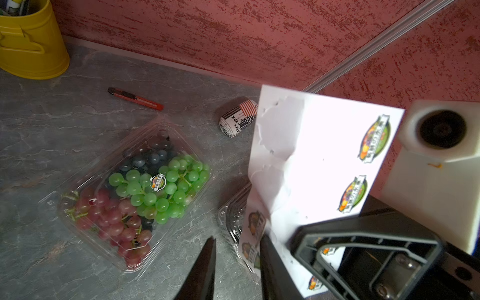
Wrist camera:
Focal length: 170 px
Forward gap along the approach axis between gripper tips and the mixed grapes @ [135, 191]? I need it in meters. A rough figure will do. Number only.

0.13

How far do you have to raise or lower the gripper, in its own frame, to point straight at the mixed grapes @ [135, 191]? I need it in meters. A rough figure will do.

down by 0.08

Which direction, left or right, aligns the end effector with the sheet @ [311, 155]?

right

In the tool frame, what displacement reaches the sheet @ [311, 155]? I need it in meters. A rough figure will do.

right by 0.03, up by 0.05, forward by 0.01

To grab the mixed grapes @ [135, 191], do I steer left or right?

left

